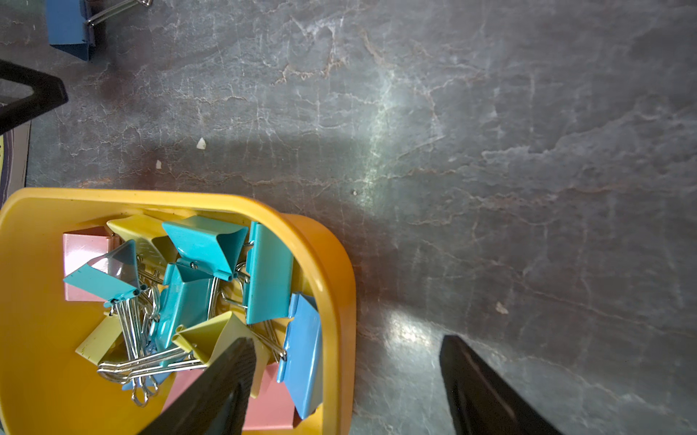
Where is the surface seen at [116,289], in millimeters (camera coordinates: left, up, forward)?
(143, -44, 154)

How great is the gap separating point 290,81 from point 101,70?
203 millimetres

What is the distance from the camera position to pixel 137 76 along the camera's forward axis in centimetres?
20.9

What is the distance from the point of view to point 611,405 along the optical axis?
0.364 ft

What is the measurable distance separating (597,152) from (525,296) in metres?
0.069

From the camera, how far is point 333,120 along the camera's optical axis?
0.498ft

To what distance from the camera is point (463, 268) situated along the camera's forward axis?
0.426ft

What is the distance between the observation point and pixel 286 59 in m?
0.161

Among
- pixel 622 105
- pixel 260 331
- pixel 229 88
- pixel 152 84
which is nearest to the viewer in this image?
pixel 622 105

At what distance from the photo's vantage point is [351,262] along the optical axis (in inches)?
5.89

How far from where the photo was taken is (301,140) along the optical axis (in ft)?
0.523

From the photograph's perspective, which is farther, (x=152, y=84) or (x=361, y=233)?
(x=152, y=84)

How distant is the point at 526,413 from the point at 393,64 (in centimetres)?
15.8

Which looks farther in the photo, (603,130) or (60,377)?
(60,377)

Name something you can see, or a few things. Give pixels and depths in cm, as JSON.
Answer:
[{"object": "clips", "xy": [203, 244], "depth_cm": 14.8}]

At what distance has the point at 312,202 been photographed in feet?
0.517

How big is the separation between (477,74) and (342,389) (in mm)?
149

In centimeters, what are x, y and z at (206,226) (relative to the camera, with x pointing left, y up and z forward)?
(8.5, -0.7, 15.2)
